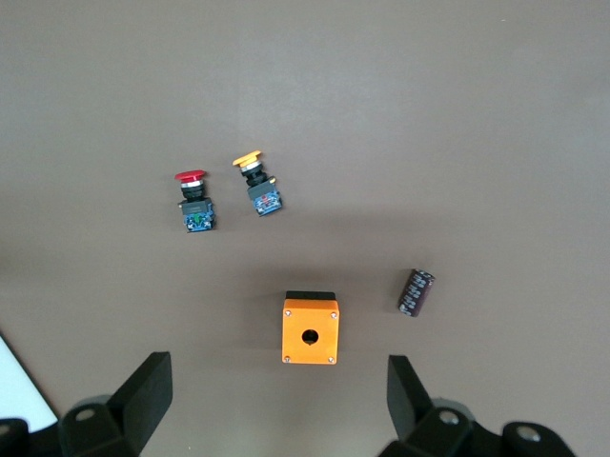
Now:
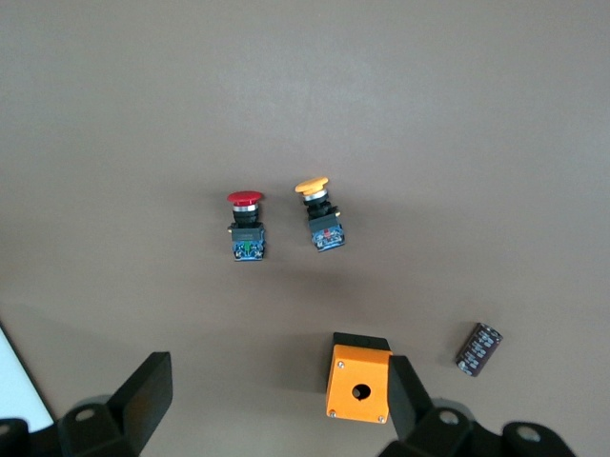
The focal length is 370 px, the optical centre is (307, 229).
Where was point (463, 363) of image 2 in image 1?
[403, 305]
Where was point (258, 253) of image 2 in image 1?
[207, 223]
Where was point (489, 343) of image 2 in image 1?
[422, 284]
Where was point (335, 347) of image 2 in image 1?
[286, 301]
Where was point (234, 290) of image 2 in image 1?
[193, 261]
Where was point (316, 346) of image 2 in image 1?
[272, 304]
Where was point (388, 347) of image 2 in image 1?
[334, 298]
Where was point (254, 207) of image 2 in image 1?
[198, 182]
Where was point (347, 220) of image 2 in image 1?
[283, 187]
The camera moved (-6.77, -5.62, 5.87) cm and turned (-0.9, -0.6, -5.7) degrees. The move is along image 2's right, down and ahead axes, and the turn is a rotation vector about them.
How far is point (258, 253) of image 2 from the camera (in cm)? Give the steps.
Match in image 1: (207, 223)
Lens distortion: small
Corrected for the turn = (207, 223) rotated by (0.9, 0.6, 5.7) degrees = (212, 208)
Parallax in x = 212 − 258 = -46 px
Pixels from centre = 212 − 307 = -95 px
Depth = (focal length × move right − pixels from centre × move ahead) ÷ parallax = (370 × (-6.77) − (-95) × 5.87) ÷ (-46) = (-2504.9 − (-557.65)) ÷ (-46) = -1947.25 ÷ (-46) = 42.3 cm
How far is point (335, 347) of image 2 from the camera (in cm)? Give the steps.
Match in image 1: (286, 301)
Lens distortion: small
Corrected for the turn = (286, 301) rotated by (0.9, 0.6, 5.7) degrees = (283, 293)
Parallax in y = 293 − 347 = -54 px
Pixels from centre = 293 − 229 = 64 px
Depth = (focal length × move down − pixels from centre × move ahead) ÷ parallax = (370 × (-5.62) − 64 × 5.87) ÷ (-54) = (-2079.4 − 375.68) ÷ (-54) = -2455.08 ÷ (-54) = 45.5 cm
